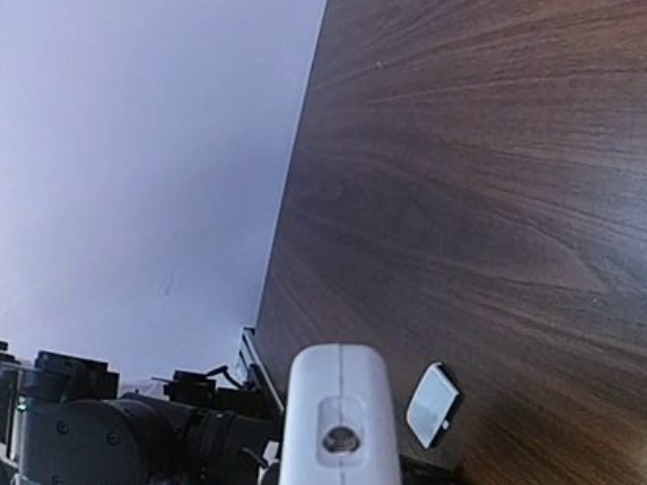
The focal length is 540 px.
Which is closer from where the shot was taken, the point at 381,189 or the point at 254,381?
the point at 381,189

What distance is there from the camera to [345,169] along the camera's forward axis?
0.566m

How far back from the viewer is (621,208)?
0.217 meters

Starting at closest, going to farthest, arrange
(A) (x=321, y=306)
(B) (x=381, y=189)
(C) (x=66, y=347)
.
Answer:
(B) (x=381, y=189), (A) (x=321, y=306), (C) (x=66, y=347)

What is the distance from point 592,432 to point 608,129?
0.467 feet

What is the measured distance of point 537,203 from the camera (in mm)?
275

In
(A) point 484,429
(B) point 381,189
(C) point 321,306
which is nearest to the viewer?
(A) point 484,429

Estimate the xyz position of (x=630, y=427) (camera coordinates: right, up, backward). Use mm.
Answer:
(128, -80, -191)

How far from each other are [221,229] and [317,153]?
0.808 feet

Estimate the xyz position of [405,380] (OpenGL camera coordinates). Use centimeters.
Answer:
(5.9, -10.0, -37.6)

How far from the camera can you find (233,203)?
836 mm

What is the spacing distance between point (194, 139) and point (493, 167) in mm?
580

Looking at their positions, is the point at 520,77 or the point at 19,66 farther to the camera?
the point at 19,66

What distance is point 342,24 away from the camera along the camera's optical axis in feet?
2.180

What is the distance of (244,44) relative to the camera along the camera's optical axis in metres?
0.791

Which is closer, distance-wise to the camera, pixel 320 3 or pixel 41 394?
pixel 41 394

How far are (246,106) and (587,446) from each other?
0.714 meters

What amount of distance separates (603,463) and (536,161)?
0.164m

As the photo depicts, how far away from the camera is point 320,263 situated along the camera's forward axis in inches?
23.30

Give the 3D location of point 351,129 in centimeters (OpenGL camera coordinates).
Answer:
(3.0, 12.1, -56.6)

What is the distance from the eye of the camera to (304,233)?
26.20 inches

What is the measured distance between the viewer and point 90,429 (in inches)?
8.56

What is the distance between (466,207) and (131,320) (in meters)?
0.648
